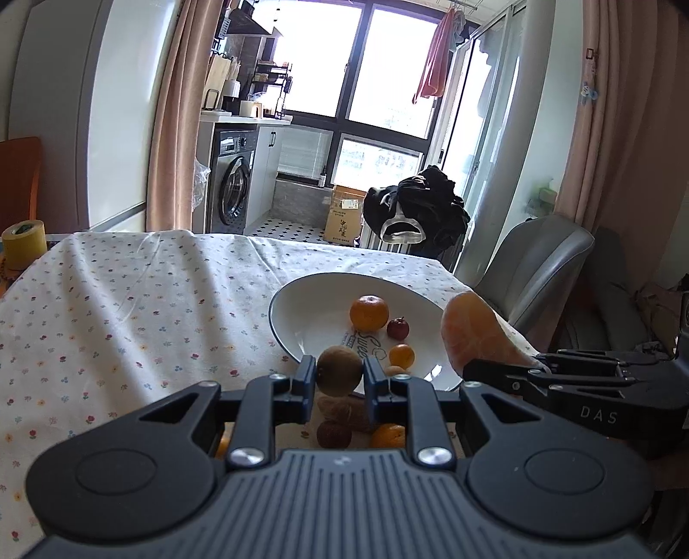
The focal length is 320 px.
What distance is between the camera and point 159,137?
957 mm

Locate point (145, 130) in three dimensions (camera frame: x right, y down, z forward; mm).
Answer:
(-695, -558, 884)

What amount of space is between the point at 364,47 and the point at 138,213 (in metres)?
2.375

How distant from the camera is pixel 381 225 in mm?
1301

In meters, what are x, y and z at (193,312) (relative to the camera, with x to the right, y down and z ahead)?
(-0.161, 0.028, 0.324)

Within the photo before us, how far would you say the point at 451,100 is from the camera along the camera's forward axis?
1.996 m

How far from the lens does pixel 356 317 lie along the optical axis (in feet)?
1.133

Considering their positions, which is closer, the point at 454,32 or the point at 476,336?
the point at 476,336

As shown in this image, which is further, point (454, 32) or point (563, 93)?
point (454, 32)

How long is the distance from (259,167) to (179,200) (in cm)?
119.8

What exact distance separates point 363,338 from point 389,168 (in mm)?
2698

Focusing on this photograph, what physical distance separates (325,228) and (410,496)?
9.310 feet

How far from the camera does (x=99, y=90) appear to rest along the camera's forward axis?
576 millimetres

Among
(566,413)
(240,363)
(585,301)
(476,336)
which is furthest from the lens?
(585,301)

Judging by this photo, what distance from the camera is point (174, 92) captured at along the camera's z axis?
90.3 centimetres

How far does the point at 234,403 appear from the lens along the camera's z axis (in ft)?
0.288

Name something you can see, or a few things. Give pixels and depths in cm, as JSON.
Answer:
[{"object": "small orange fruit", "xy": [401, 356], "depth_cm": 30.3}, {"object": "round brown fruit", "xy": [339, 379], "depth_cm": 14.7}, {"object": "floral cloth", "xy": [129, 323], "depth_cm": 27.7}, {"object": "mandarin", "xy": [369, 313], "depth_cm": 34.2}, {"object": "small red fruit", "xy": [397, 328], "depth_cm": 35.3}, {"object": "white plate", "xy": [302, 310], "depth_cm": 34.1}]

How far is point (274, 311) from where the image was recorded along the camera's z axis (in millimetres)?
298
